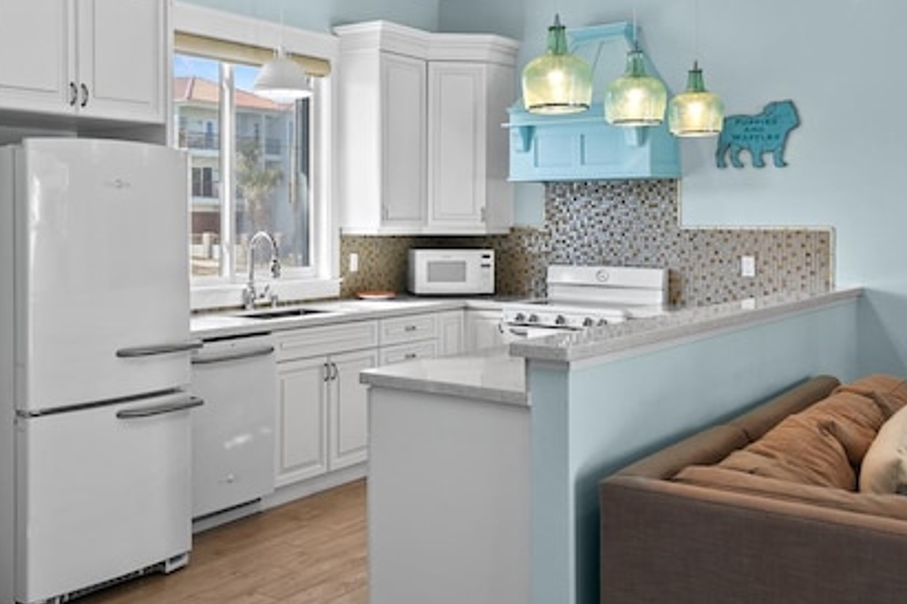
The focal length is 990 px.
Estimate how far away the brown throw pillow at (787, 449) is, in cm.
281.4
